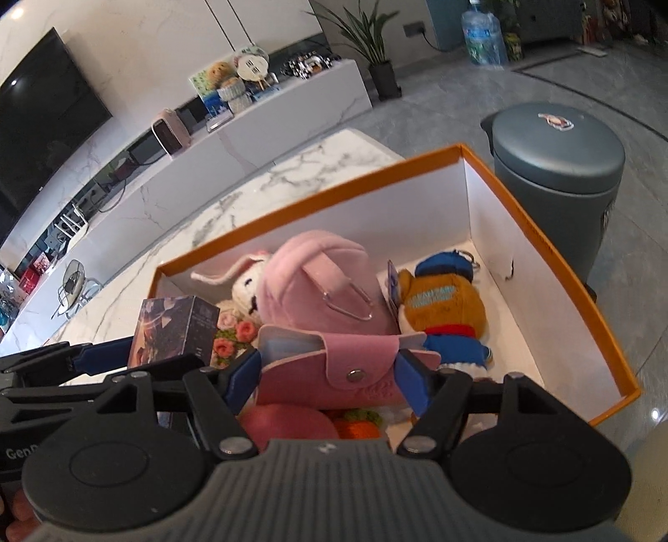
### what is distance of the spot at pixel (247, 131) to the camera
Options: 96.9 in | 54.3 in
54.3 in

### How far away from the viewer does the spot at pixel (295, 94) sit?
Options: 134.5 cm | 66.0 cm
134.5 cm

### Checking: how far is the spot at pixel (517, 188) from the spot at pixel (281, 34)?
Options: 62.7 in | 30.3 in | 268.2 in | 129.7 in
62.7 in

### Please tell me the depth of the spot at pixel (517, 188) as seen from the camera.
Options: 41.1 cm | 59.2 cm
41.1 cm

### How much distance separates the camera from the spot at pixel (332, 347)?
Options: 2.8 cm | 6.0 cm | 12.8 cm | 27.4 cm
12.8 cm

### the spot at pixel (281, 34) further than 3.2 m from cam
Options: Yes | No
No

